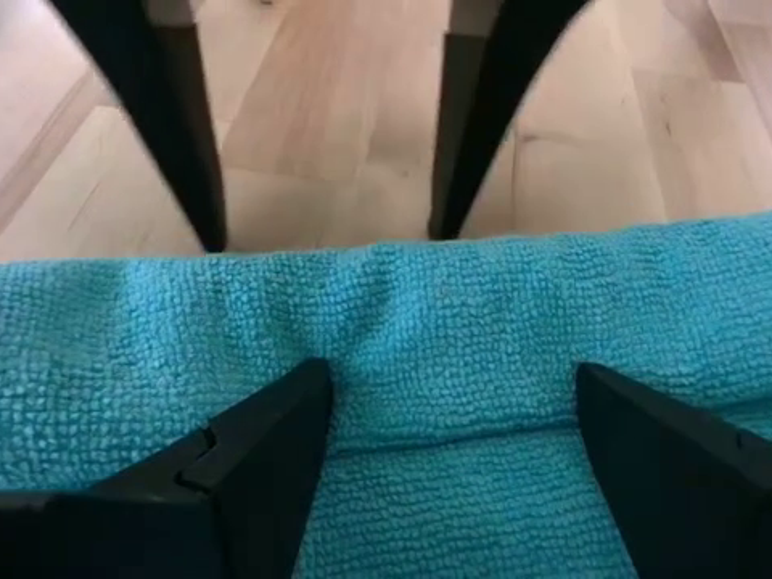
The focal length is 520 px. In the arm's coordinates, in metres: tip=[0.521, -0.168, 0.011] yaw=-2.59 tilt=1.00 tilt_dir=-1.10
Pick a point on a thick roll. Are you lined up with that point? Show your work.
Thick roll: at (563, 306)
Where the gripper would land if lowered vertically: (454, 385)
Offset right in the picture ≈ 0.022 m
Offset up in the picture ≈ 0.012 m
Picture right, in the arm's axes = (cos(yaw), sin(yaw)) = (cos(-2.59), sin(-2.59)) = (-0.852, -0.524)
Picture up, in the arm's axes = (-sin(yaw), cos(yaw)) = (0.524, -0.852)
Move = offset right × picture right + offset up × picture up = 0.022 × (-0.852, -0.524) + 0.012 × (0.524, -0.852) = (-0.012, -0.022) m
Target = tip + move = (0.521, -0.168) + (-0.012, -0.022) = (0.509, -0.190) m
Distance to move = √((-0.012)² + (-0.022)²) = 0.025 m
Lined up (within 0.02 m)? 0.025 ≥ 0.02, so no
